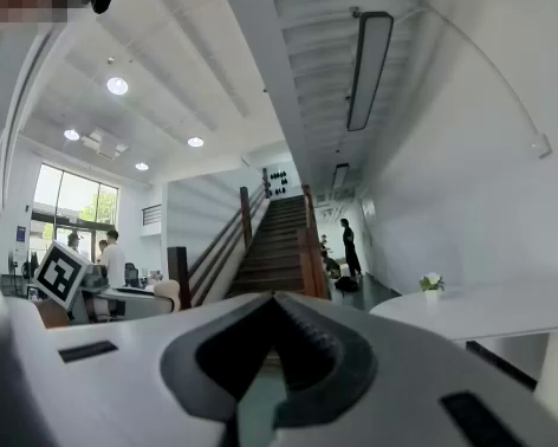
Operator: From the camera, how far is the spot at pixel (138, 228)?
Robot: ~623 centimeters
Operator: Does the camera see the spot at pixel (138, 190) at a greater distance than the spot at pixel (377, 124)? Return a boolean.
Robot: True
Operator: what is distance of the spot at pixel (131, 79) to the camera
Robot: ~286 centimeters
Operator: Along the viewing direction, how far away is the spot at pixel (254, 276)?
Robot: ~281 centimeters
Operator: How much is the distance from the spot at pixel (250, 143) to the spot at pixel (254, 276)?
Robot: ~491 centimeters
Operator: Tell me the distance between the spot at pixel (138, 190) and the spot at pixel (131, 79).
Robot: ~481 centimeters
